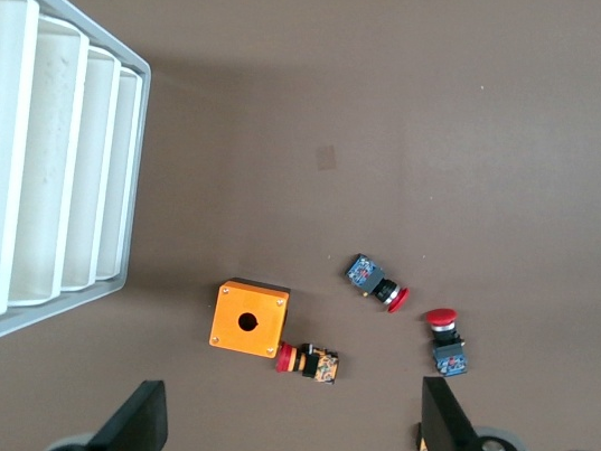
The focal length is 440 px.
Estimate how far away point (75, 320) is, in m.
0.56
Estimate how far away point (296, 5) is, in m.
0.54
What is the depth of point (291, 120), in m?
0.55
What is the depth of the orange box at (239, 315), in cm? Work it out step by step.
Actual span ≈ 8.0 cm
Edges: (214, 310), (283, 324)
Apparent span = √((283 − 214)² + (324 − 310)²) = 70 px
Distance = focal length × actual span / apparent span = 440 × 8.0 / 70 = 50.3 cm
